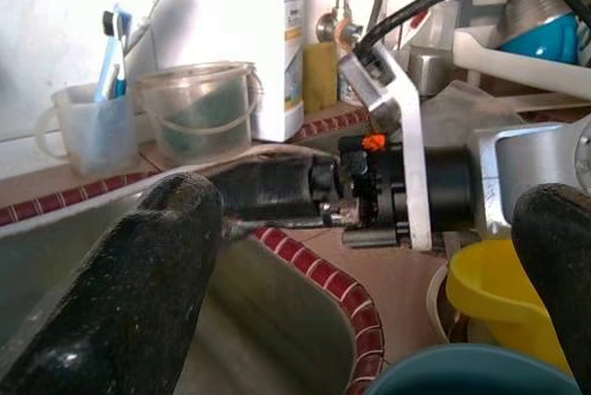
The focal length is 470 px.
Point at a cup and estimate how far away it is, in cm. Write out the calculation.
Pixel: (100, 136)
Edges: (35, 137), (134, 126)
Size in pixels = sqrt((134 - 35)**2 + (137 - 126)**2) = 100 px
Real size ~ 10.0 cm
Distance from the camera = focal length * real size / size in pixels = 470 * 10.0 / 100 = 47.0 cm
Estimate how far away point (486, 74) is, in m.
0.761
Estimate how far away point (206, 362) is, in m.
0.443
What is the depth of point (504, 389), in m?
0.164
